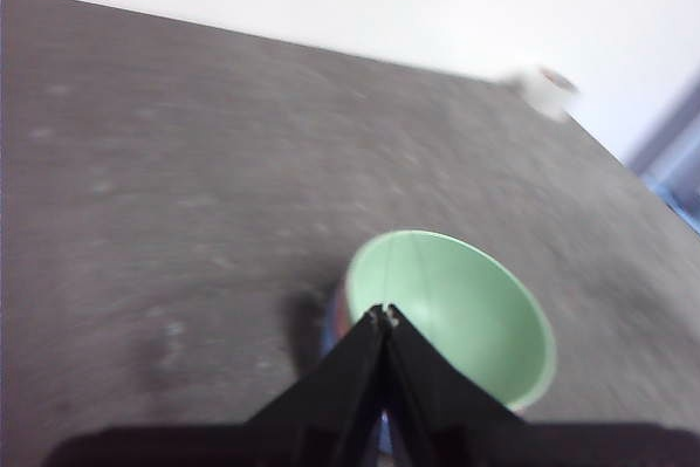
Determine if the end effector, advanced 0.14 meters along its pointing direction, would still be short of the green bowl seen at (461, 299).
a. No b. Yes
b
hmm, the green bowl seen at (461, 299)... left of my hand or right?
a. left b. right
b
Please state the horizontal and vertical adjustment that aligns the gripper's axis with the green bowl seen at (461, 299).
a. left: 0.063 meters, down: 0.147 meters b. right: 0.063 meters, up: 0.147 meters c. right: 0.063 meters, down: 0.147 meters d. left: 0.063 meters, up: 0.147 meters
c
